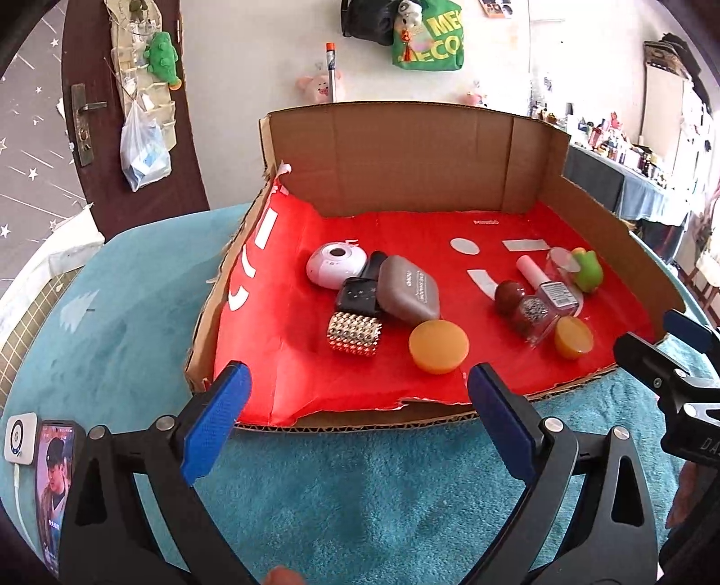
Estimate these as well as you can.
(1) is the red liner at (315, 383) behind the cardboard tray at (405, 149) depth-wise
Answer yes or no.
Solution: no
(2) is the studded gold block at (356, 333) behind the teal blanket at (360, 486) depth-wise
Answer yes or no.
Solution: yes
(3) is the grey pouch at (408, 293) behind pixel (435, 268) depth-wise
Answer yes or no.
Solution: no
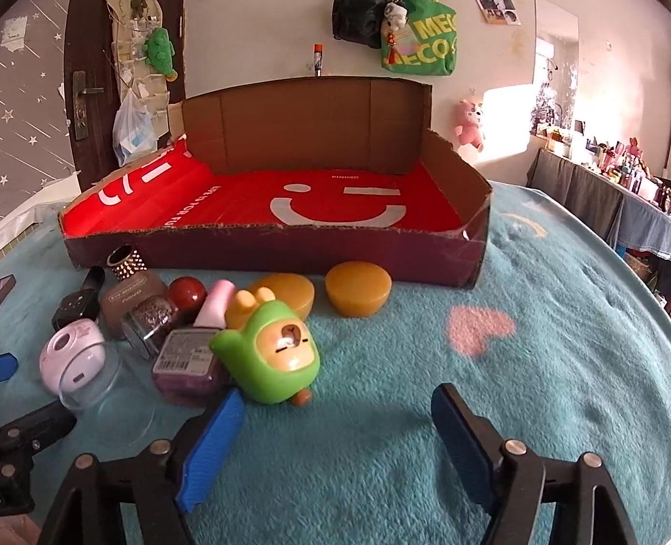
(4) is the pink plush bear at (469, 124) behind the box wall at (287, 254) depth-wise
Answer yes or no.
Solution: yes
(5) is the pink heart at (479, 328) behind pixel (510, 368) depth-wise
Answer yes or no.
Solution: yes
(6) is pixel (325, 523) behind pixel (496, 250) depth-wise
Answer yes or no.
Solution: no
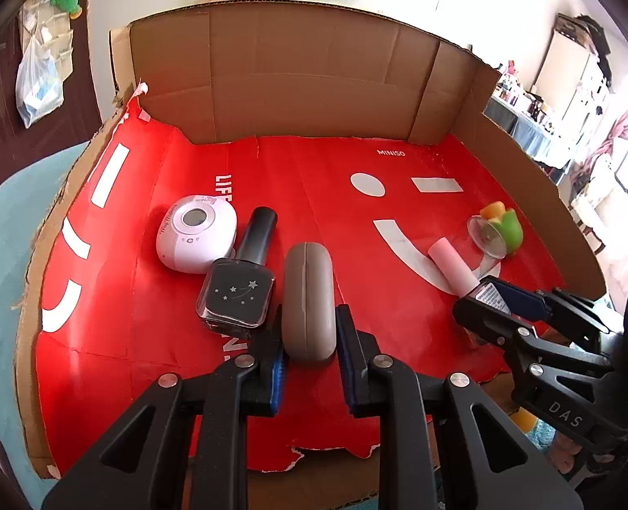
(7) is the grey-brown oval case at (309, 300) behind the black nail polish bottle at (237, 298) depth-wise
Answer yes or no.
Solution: no
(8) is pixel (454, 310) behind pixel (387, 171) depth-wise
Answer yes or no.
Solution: no
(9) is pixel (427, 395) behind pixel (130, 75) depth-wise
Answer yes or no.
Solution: no
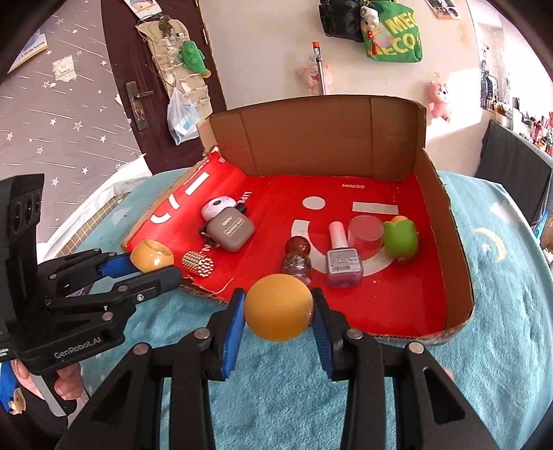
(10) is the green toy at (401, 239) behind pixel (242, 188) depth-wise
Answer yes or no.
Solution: no
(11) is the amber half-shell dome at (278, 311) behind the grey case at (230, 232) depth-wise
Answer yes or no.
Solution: no
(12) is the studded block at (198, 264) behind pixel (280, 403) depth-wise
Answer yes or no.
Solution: yes
